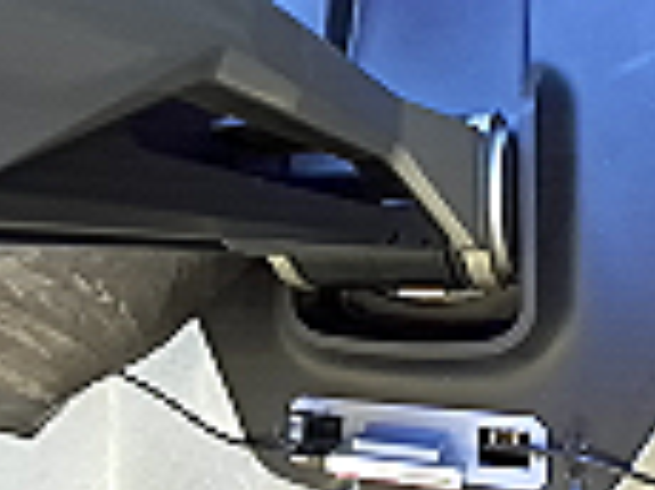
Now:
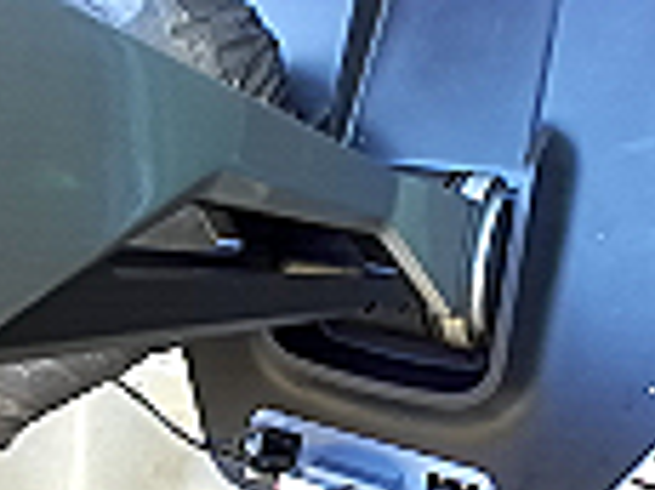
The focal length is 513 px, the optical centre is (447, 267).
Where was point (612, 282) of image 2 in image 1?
[630, 200]
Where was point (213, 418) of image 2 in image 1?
[251, 416]
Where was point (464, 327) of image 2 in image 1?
[489, 265]
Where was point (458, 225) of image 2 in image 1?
[467, 152]
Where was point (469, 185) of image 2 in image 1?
[471, 121]
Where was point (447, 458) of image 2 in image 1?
[494, 410]
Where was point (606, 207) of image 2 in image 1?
[611, 129]
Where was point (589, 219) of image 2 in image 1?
[596, 143]
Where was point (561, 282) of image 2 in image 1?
[578, 210]
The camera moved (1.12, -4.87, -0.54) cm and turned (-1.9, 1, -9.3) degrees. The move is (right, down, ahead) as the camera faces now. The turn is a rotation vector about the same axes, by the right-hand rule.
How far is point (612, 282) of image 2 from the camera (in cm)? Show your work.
Match in image 1: (630, 200)
Lens distortion: small
Corrected for the turn = (630, 200) rotated by (1.9, -1, 9.3) degrees = (630, 213)
Parallax in y = 213 − 282 = -69 px
Pixels from centre = 213 − 267 = -54 px
Depth = (focal length × move down − pixels from centre × move ahead) / parallax = (513 × (-4.87) − (-54) × (-0.54)) / (-69) = (-2498.31 − 29.16) / (-69) = -2527.47 / (-69) = 36.6 cm
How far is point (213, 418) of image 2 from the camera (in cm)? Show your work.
Match in image 1: (251, 416)
Lens distortion: small
Corrected for the turn = (251, 416) rotated by (1.9, -1, 9.3) degrees = (222, 365)
Parallax in y = 365 − 418 = -53 px
Pixels from centre = 365 − 267 = 98 px
Depth = (focal length × move down − pixels from centre × move ahead) / parallax = (513 × (-4.87) − 98 × (-0.54)) / (-53) = (-2498.31 − (-52.92)) / (-53) = -2445.39 / (-53) = 46.1 cm
